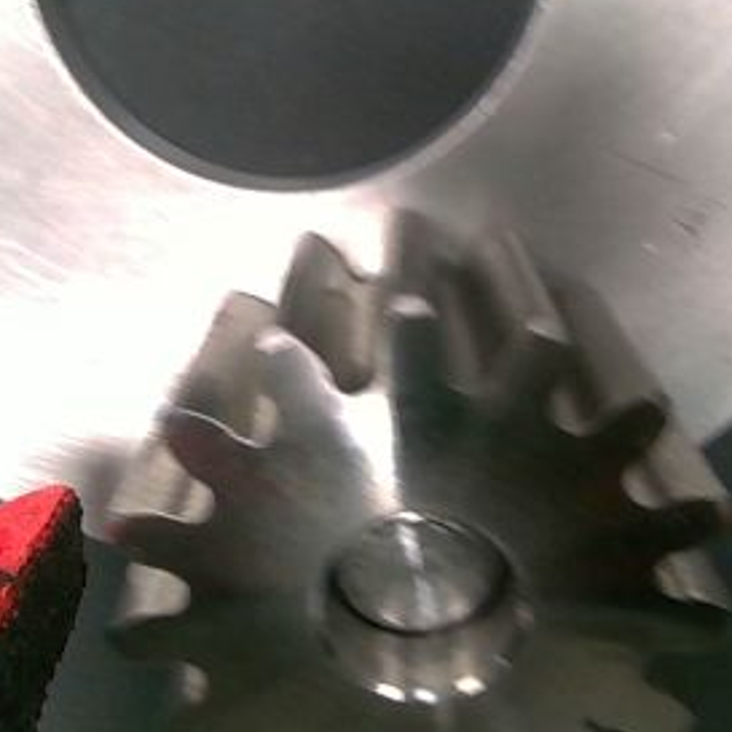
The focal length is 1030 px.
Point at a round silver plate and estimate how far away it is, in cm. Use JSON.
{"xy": [717, 124], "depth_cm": 10.3}
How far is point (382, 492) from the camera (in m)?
0.08
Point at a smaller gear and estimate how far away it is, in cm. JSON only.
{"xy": [419, 508], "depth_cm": 8.1}
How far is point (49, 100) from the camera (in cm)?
10.4
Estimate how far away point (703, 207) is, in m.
0.11
